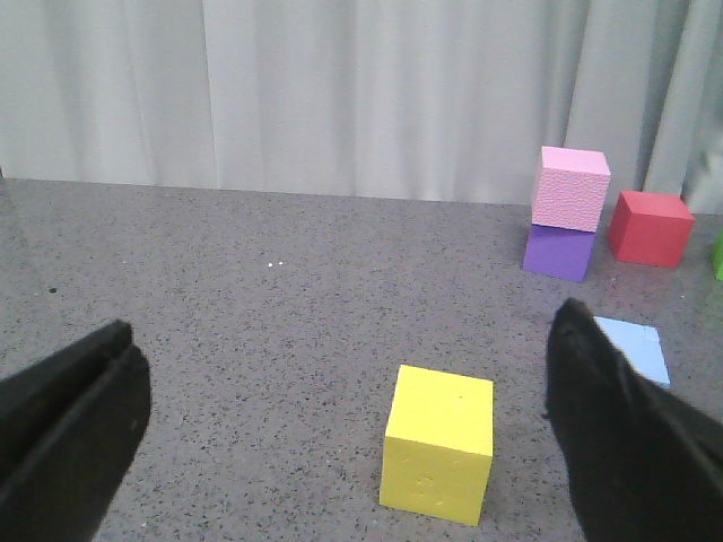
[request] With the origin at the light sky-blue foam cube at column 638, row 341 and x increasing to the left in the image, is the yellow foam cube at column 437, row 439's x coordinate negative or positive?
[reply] positive
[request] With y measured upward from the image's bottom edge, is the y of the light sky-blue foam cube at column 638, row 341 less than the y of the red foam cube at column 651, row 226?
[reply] yes
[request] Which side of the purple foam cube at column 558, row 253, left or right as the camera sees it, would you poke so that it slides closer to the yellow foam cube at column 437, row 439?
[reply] right
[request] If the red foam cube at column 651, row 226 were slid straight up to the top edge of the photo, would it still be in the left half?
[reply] no
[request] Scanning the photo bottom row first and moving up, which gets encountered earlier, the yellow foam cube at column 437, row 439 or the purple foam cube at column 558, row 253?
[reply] the yellow foam cube
